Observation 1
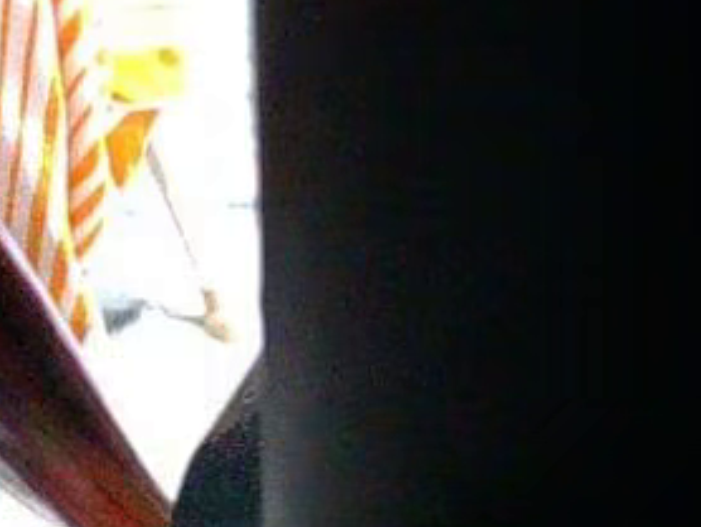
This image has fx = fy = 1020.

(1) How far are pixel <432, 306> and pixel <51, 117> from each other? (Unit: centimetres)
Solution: 100.4
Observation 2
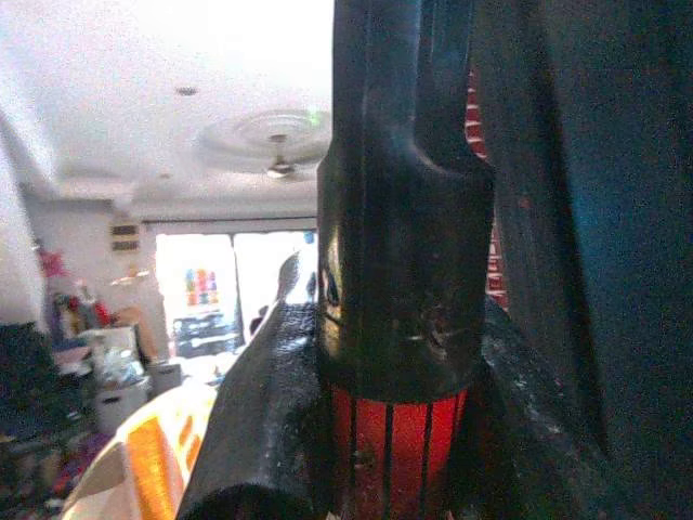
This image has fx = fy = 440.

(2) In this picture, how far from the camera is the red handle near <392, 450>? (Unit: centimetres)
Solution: 6.1
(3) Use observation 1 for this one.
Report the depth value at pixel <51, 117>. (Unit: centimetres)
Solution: 100.3
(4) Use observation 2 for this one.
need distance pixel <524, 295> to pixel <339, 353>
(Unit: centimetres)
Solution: 55.4
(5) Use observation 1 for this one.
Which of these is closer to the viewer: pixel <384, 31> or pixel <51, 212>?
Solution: pixel <384, 31>
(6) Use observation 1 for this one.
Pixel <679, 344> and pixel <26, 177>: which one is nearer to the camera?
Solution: pixel <679, 344>
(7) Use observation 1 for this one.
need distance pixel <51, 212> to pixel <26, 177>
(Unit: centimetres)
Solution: 5.3
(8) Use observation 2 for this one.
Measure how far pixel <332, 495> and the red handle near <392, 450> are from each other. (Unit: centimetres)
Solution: 1.1
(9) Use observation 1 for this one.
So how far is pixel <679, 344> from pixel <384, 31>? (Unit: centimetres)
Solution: 2.3
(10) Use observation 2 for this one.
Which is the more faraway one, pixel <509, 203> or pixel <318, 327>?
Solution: pixel <509, 203>
